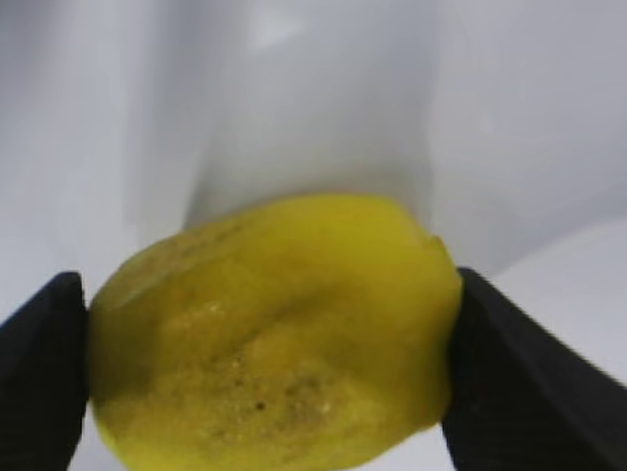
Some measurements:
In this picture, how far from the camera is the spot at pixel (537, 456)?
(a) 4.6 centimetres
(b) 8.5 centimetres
b
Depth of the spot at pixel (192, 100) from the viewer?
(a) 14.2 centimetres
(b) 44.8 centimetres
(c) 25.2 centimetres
a
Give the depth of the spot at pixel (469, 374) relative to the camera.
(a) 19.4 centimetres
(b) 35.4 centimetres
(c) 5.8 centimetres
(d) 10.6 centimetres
d
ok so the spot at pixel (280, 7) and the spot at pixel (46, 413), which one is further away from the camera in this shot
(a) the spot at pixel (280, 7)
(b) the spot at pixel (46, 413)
a
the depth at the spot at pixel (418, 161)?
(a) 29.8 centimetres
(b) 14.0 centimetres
b
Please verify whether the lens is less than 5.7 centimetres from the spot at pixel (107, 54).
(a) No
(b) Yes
a
